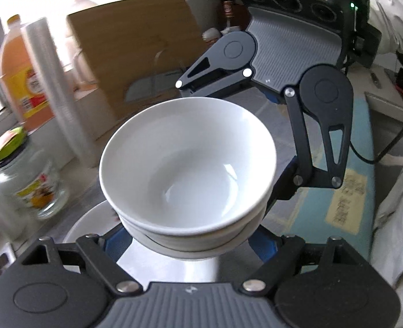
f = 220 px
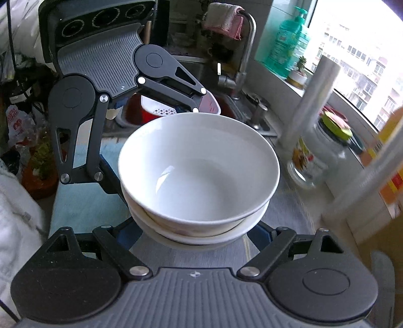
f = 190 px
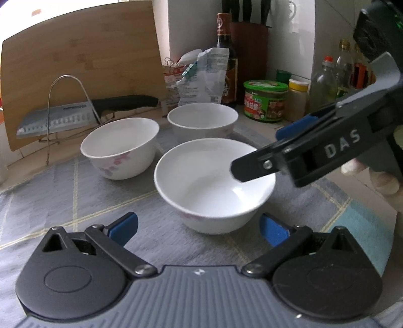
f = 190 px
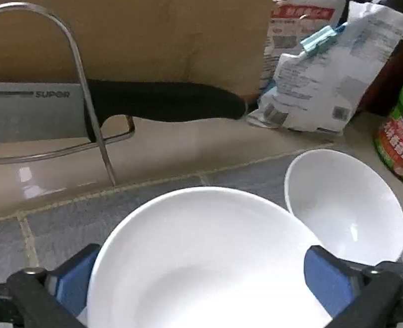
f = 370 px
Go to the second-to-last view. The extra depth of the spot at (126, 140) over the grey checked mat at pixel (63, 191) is 6.2 cm.
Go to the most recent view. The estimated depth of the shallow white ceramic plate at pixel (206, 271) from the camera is 17.0 cm.
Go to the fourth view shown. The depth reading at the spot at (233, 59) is 29.0 cm.
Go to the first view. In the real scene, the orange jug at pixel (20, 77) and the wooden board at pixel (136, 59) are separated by 24.8 cm, point to point.
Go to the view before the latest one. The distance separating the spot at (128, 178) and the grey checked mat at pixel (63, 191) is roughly 10.6 cm.
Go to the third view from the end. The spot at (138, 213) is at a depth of 10.2 cm.
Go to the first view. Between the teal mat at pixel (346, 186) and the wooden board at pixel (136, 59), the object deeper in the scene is the wooden board.
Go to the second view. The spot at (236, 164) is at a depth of 14.6 cm.
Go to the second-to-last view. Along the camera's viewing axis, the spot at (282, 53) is 39.7 cm out.
